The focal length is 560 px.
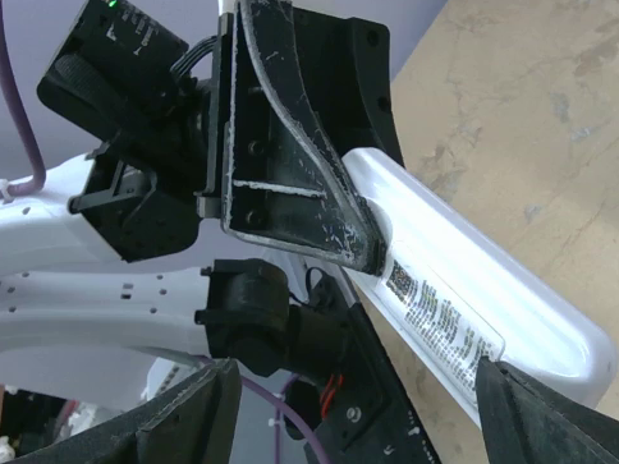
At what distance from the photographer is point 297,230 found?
22.4 centimetres

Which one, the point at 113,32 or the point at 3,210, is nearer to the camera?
the point at 113,32

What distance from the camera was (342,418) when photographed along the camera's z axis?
0.503 metres

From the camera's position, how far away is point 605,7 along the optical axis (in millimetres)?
438

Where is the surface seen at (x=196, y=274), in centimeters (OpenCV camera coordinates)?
(-9.6, 3.7, 49.1)

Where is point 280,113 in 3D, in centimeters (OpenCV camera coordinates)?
(-1.0, -4.5, 21.6)

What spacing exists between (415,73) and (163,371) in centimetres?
61.8

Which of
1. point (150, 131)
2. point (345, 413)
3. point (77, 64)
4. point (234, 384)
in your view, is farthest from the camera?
point (345, 413)

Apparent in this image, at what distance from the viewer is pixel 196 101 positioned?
312mm

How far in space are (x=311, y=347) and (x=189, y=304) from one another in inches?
4.71

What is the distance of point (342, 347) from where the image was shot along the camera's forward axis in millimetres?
535

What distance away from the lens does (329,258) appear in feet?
0.672

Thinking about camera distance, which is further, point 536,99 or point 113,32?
point 536,99

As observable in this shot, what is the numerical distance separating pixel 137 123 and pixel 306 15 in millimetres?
109

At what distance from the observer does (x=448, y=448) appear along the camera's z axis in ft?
1.308

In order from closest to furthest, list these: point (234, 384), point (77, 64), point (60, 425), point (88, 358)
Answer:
point (234, 384) → point (77, 64) → point (88, 358) → point (60, 425)

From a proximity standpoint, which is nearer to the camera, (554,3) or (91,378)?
(554,3)

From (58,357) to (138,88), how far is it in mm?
763

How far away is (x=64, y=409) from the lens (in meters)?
1.571

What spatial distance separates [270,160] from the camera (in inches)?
9.41

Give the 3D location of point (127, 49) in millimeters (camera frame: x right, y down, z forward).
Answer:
(-89, -90, 287)

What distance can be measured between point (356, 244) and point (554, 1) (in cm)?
42.6

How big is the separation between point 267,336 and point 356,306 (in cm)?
12.4
